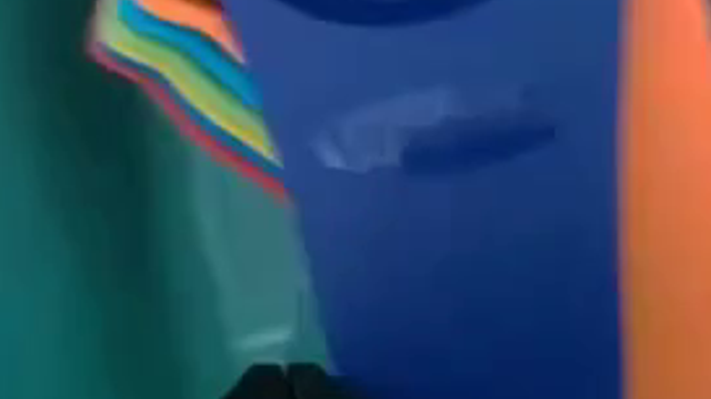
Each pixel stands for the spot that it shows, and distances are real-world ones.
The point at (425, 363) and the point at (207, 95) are 5 cm apart.
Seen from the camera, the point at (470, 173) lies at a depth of 10 cm.
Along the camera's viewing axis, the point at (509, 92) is 10 cm out.
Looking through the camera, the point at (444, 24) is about 10 cm away.
